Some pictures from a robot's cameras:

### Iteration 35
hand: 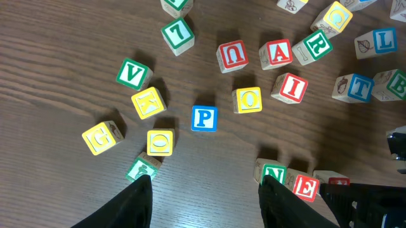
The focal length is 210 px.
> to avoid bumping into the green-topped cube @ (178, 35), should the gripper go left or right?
right

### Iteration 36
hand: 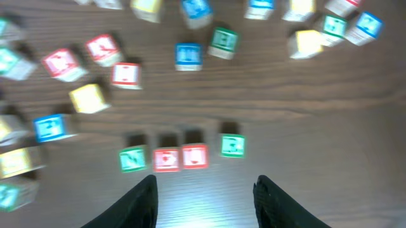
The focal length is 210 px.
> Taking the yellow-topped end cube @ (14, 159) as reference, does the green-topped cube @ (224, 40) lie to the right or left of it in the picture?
right
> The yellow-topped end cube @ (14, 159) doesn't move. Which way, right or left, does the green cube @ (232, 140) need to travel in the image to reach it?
left
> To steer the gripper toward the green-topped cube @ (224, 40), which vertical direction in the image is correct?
up
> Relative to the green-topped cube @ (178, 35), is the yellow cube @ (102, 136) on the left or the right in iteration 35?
left
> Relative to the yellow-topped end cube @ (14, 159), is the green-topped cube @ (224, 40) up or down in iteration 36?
up
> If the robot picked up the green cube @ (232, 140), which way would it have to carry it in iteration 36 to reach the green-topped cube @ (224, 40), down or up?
up
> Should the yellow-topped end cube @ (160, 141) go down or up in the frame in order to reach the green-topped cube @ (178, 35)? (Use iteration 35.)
up
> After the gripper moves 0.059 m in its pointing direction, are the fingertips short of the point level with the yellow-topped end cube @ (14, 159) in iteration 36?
yes
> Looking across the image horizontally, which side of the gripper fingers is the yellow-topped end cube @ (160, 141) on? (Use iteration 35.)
left
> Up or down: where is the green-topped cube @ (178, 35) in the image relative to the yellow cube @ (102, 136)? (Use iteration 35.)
up
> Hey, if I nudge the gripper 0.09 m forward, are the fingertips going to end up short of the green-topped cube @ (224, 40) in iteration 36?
yes
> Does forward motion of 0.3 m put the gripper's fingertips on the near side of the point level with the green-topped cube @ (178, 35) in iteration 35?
no
